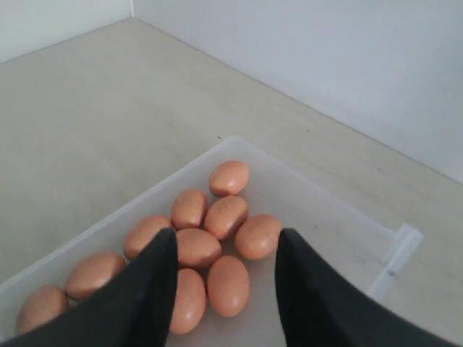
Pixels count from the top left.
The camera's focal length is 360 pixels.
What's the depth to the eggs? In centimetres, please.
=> 39.3
